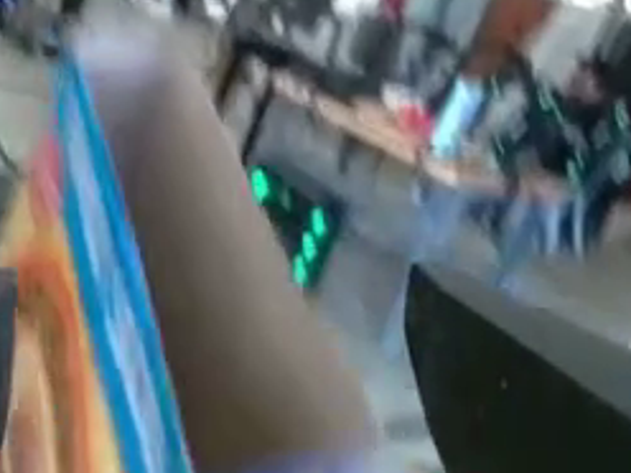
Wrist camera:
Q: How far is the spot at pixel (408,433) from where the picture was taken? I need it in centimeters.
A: 319.7 cm.
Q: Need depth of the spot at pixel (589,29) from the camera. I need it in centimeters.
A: 426.7 cm.
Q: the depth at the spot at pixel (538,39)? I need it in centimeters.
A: 435.6 cm.
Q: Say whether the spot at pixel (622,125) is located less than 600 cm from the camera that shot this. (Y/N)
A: Y.
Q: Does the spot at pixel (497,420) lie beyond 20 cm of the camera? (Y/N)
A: N.
